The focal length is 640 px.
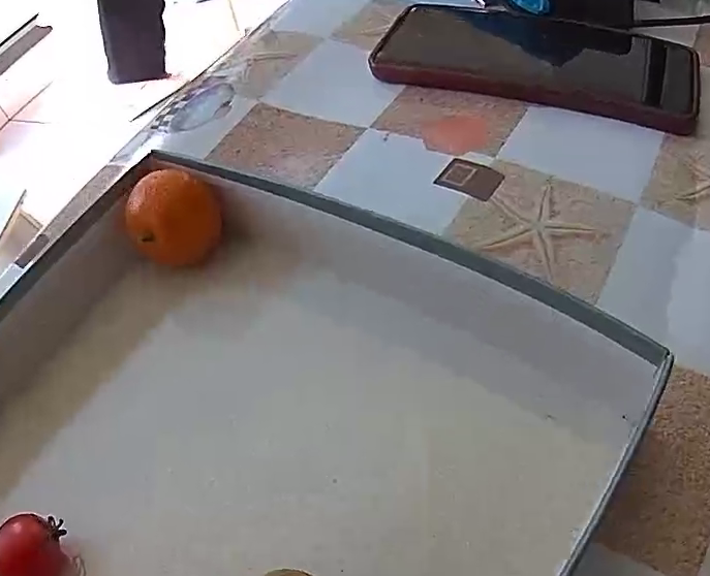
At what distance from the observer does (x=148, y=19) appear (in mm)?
1268

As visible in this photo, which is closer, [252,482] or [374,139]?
[252,482]

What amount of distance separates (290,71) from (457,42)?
0.088m

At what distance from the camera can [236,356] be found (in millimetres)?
215

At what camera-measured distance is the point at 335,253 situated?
8.73 inches

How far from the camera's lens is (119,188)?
0.796ft

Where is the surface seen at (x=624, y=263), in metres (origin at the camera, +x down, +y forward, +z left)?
(-0.013, 0.216, -0.097)

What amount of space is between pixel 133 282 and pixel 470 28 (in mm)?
217

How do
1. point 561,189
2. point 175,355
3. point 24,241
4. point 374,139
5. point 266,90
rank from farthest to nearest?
point 24,241 > point 266,90 > point 374,139 > point 561,189 > point 175,355

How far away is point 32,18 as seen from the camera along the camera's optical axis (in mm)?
1664

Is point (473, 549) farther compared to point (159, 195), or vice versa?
point (159, 195)

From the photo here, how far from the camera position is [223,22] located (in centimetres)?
163.2

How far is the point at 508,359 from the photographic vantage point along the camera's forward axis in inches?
7.71

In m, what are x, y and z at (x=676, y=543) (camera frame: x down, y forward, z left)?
(0.064, 0.152, -0.092)

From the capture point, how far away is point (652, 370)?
15.8 centimetres

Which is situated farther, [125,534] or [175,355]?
[175,355]

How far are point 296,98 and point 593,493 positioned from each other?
0.234 metres

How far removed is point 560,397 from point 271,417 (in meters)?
0.090

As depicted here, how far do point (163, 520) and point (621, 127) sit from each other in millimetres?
246

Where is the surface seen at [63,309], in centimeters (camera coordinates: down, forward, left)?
(0.5, 23.6, 11.5)

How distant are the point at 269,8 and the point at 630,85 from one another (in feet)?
4.869

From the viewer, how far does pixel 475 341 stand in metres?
0.202

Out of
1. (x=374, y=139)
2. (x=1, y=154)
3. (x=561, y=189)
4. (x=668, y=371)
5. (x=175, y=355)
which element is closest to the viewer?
(x=668, y=371)
